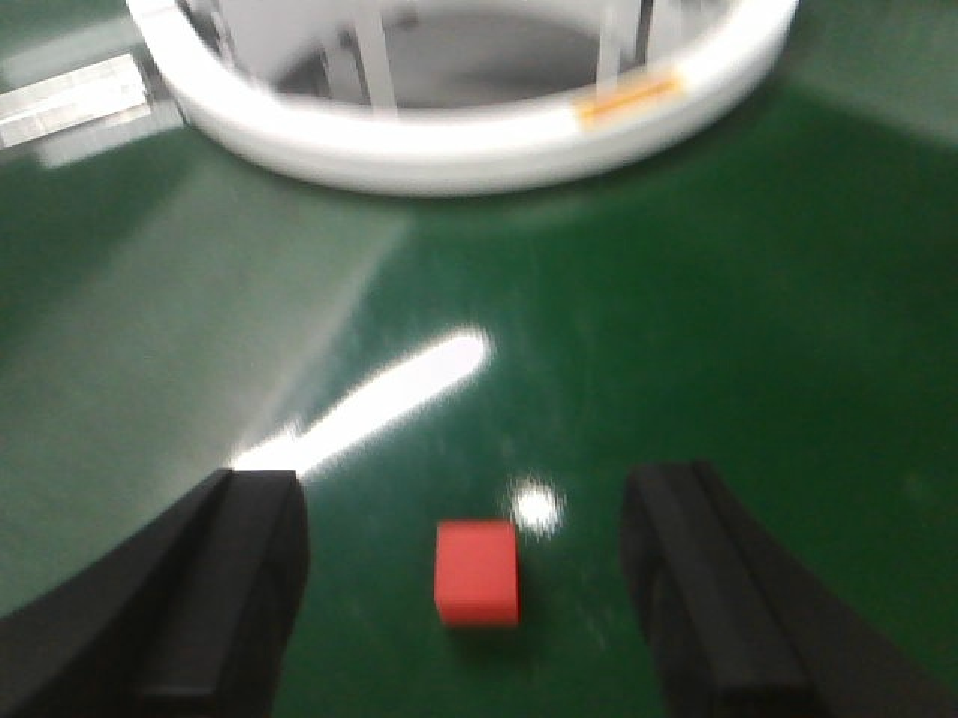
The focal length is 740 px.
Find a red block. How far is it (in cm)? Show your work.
Position in the image: (476, 560)
Endpoints: (476, 521), (476, 624)
Apparent size = 624 − 521 = 103 px
Actual size ≈ 4.5 cm
Distance = focal length × actual size ÷ apparent size = 740 × 4.5 ÷ 103 = 32.3 cm
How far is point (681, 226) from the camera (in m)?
0.484
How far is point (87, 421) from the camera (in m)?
0.431
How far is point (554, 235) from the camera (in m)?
0.489
